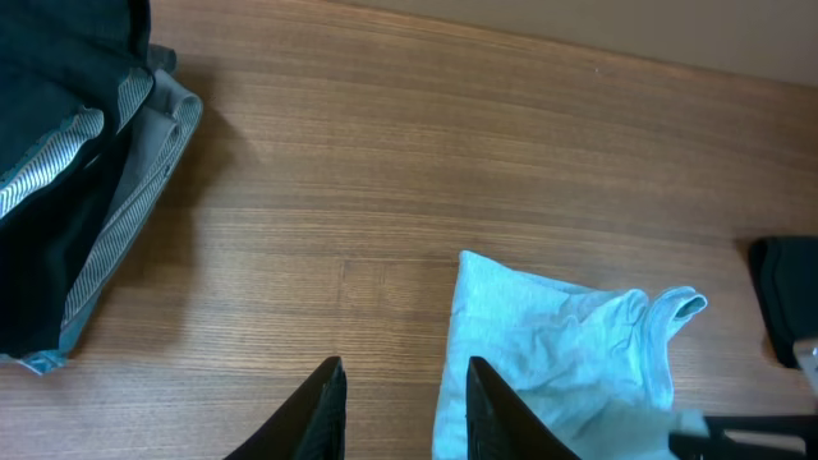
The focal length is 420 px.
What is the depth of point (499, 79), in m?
0.455
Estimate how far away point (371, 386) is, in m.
0.348
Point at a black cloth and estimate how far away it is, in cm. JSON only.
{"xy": [782, 254], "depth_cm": 44.1}
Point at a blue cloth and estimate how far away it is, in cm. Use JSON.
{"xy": [571, 339], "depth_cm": 34.3}
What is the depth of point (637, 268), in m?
0.424
